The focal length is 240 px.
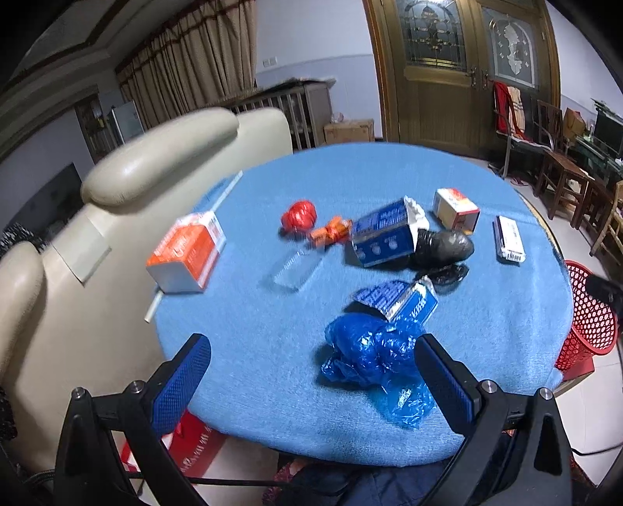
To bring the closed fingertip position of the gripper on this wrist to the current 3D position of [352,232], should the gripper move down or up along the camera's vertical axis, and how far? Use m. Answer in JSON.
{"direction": "up", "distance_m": 0.081}

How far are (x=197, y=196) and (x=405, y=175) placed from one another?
0.544 m

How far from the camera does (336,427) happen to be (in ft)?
0.589

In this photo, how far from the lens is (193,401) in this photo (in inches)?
8.35

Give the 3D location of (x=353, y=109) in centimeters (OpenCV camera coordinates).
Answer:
(46.9, -170.9, 216.7)

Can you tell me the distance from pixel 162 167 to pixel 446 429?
0.659m

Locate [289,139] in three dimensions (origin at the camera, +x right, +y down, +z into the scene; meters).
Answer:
(-0.094, -0.561, 0.952)

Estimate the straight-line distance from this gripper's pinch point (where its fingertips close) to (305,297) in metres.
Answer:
0.168

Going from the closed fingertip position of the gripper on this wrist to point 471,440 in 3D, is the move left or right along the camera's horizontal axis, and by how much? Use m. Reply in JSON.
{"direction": "right", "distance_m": 0.046}

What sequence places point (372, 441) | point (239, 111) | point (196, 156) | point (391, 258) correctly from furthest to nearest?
point (239, 111)
point (196, 156)
point (391, 258)
point (372, 441)

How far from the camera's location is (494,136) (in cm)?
173.6

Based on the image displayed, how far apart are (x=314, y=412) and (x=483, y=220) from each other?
1.339 ft

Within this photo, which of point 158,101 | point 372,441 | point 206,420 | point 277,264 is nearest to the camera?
point 372,441

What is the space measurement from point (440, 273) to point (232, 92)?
3217 mm

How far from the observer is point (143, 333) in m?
0.458

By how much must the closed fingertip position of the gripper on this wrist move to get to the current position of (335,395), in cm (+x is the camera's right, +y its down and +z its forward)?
(2.4, 8.8, 7.4)

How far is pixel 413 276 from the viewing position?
0.951 ft

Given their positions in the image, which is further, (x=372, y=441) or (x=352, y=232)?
(x=352, y=232)

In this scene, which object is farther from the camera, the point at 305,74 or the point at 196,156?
the point at 305,74

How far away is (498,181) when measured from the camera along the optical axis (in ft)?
1.461

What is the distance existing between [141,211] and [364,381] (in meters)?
0.545

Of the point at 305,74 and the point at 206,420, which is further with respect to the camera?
the point at 305,74

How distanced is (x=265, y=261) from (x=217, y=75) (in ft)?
10.444

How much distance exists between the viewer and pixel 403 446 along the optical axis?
15.2 cm

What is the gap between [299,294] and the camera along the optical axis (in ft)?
0.997

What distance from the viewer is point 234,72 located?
2101 mm

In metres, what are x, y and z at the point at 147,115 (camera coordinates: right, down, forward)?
(-2.743, -2.556, 2.711)
